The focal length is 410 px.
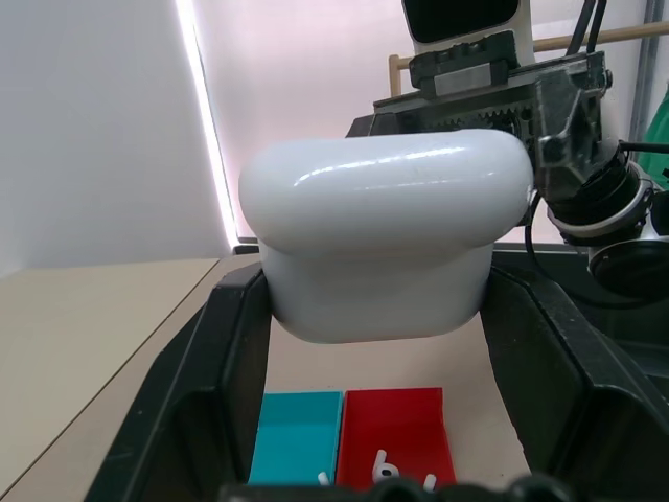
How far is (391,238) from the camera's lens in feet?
0.239

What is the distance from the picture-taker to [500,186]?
0.071 m

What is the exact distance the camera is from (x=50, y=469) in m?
0.303

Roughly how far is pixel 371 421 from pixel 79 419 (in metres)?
0.251

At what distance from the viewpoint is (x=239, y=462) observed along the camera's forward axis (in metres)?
0.068

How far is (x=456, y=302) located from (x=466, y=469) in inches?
8.73

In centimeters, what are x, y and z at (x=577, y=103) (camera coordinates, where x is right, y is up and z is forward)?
(5.9, 3.6, 9.9)

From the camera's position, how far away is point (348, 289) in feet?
0.290

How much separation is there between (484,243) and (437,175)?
18 millimetres

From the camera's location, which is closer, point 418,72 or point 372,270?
point 372,270

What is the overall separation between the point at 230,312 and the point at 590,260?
313 millimetres

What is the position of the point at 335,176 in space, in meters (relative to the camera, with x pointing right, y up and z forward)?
(0.000, 0.013, 0.071)

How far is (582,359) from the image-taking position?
0.199 ft

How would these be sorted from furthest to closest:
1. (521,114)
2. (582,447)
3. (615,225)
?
(615,225) > (521,114) > (582,447)

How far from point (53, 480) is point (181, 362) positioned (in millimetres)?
324

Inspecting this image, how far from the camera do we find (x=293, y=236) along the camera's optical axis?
0.073m

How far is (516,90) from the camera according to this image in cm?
12.8

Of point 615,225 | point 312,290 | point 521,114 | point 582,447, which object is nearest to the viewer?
point 582,447

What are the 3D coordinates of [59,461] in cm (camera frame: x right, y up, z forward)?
(-20.9, -15.9, 30.8)

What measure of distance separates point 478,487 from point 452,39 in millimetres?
142

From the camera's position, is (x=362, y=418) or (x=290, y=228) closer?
(x=290, y=228)

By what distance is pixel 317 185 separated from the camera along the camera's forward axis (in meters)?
0.070
